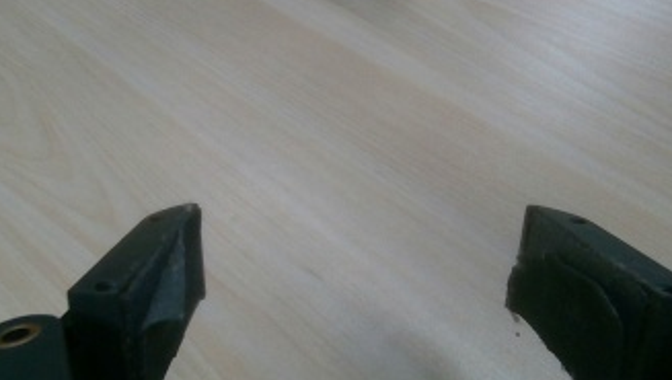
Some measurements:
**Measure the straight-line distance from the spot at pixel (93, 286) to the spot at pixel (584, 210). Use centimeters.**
16.5

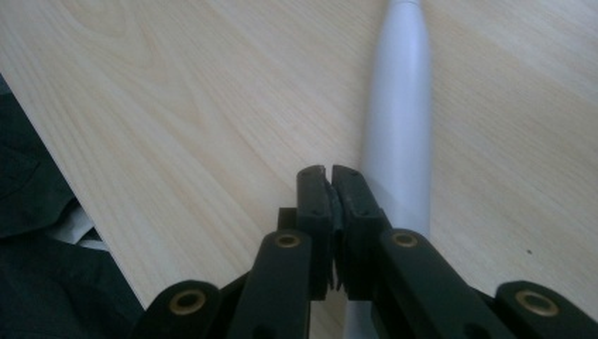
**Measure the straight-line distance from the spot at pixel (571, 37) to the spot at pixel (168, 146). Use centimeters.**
19.7

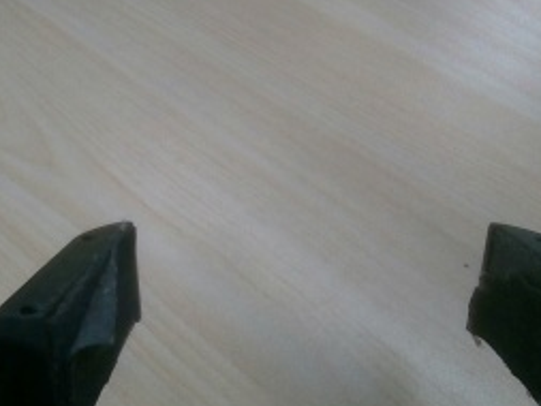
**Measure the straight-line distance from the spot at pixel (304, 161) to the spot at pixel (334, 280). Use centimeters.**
4.6

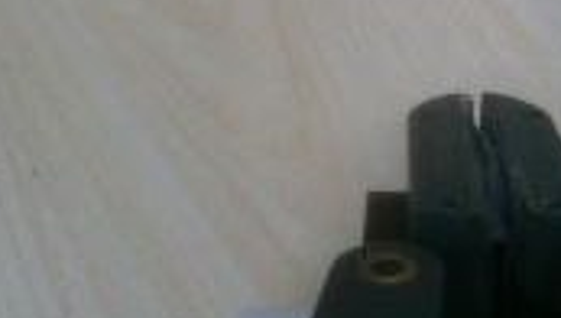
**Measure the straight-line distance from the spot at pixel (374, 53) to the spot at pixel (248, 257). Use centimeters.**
4.2

